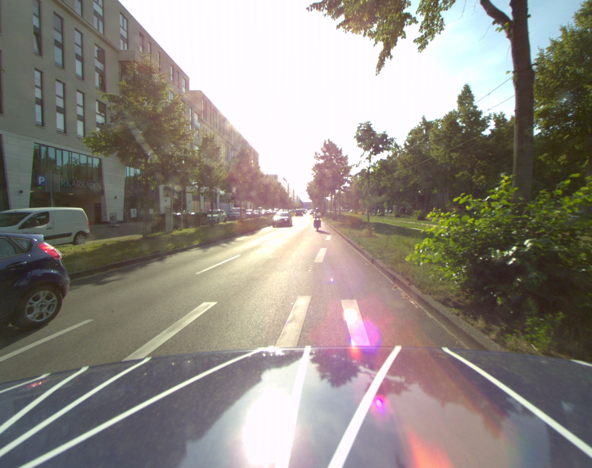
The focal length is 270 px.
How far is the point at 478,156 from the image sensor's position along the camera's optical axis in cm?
2022

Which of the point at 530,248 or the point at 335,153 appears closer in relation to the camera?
the point at 530,248

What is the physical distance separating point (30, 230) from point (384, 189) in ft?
163

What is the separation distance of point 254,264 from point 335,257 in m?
2.81

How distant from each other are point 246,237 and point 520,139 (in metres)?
15.7

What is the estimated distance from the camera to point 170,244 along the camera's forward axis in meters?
13.9

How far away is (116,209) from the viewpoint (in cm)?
3073

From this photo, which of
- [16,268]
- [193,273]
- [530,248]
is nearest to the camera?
[530,248]

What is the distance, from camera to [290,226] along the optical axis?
89.5 ft

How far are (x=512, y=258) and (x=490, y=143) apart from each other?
2150 centimetres

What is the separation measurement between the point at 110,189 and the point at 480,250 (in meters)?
34.8

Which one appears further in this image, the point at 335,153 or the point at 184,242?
the point at 335,153

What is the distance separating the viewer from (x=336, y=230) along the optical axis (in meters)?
18.8

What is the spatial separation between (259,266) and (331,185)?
82.0 ft

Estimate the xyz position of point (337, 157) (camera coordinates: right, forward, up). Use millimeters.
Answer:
(5117, 31321, 9228)

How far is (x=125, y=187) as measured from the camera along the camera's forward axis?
32346 millimetres

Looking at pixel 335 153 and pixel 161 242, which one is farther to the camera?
pixel 335 153

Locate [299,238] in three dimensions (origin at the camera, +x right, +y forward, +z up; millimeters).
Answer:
(319, 16253, -219)

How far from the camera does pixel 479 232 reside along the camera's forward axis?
3.98 meters

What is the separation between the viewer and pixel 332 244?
42.5 ft

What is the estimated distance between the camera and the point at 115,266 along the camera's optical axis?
868 cm

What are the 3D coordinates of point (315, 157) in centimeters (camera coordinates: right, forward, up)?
(263, 3268, 958)

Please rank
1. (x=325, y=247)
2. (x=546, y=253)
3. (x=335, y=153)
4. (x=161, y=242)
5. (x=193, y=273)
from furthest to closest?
1. (x=335, y=153)
2. (x=161, y=242)
3. (x=325, y=247)
4. (x=193, y=273)
5. (x=546, y=253)
